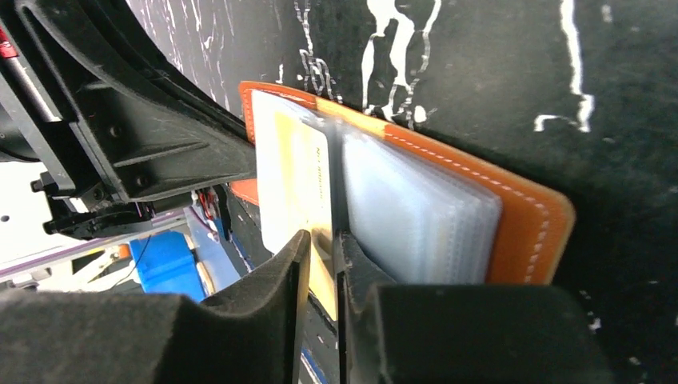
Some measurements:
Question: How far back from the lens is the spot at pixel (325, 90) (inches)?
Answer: About 5.5 in

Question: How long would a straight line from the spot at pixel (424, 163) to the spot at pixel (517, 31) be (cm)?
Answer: About 3.8 cm

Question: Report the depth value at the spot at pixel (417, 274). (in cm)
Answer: About 9.7 cm

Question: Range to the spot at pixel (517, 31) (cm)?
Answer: About 7.1 cm

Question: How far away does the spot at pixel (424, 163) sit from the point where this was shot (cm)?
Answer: About 9.6 cm

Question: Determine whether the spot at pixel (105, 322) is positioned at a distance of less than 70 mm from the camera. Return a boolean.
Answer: True

